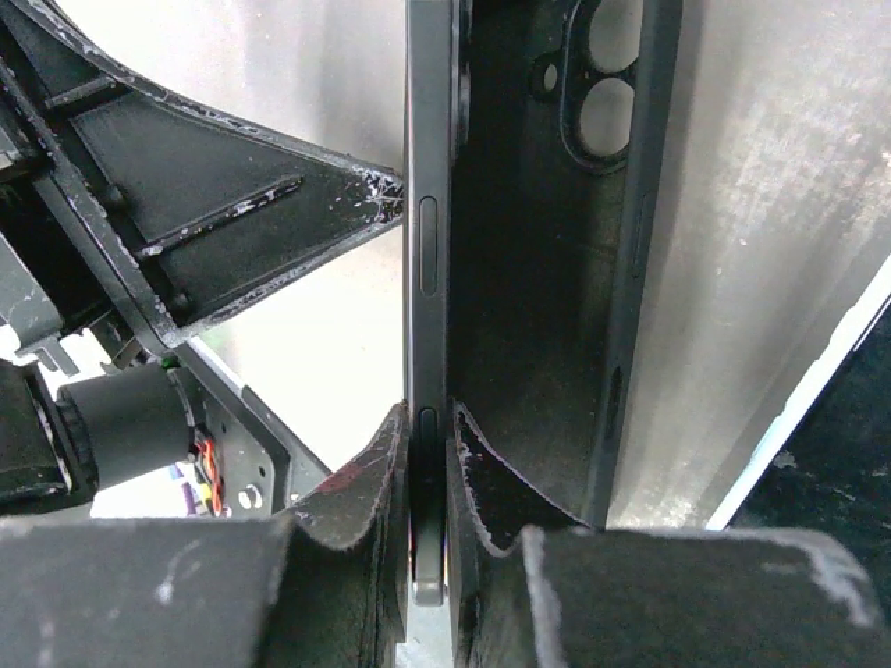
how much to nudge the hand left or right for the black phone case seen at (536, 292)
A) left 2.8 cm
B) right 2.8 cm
B
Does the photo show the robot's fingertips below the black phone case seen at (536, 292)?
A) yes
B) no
A
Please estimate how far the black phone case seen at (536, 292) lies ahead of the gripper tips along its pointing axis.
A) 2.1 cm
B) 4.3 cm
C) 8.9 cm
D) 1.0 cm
A
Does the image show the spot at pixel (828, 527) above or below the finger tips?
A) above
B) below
B
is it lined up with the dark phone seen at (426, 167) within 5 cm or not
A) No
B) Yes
A
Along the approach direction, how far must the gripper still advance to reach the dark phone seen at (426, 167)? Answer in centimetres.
0.5 cm.
